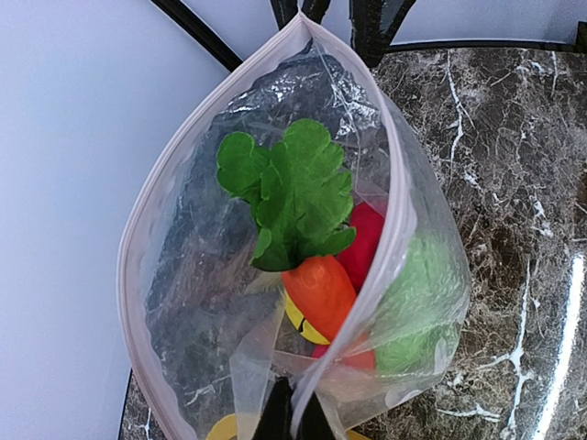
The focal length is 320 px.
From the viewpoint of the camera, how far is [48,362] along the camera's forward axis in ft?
1.370

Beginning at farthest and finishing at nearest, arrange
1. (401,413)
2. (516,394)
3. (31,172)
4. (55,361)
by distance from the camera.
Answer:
(55,361), (31,172), (401,413), (516,394)

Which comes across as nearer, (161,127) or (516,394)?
(516,394)

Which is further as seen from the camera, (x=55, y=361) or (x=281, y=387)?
(x=55, y=361)

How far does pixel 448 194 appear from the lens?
0.336 meters

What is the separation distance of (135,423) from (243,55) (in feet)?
2.756

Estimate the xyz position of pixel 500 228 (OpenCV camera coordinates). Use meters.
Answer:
(0.235, 0.008, 0.291)

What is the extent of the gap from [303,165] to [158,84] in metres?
0.553

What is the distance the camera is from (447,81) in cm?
37.9

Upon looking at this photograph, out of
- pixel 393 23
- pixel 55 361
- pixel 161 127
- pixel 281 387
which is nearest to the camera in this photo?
pixel 281 387

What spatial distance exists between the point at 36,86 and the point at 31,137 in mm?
85

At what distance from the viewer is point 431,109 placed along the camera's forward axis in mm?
381

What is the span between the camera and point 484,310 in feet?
0.902

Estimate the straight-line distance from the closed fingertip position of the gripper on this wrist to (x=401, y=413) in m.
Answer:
0.275

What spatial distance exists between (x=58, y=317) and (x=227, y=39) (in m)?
0.670

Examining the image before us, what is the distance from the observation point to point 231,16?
550 millimetres

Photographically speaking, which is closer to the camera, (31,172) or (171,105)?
(31,172)

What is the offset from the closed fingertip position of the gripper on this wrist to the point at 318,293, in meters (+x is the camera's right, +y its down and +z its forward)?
(0.018, -0.010, 0.096)

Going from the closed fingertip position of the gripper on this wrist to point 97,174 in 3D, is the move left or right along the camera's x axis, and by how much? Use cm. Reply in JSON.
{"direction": "left", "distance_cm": 33.7}

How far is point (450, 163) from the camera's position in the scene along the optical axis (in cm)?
34.5

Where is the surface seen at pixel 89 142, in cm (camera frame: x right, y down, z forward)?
(-34.4, -13.8, 46.6)

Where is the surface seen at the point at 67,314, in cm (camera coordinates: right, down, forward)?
(-39.2, 16.8, 45.4)

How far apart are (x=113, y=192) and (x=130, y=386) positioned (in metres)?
0.387

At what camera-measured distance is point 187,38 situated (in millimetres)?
588

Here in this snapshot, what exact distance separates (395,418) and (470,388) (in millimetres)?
88

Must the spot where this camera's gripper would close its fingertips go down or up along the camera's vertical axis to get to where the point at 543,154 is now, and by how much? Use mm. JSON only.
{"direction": "up", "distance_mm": 133}

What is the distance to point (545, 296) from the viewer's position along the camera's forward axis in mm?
241
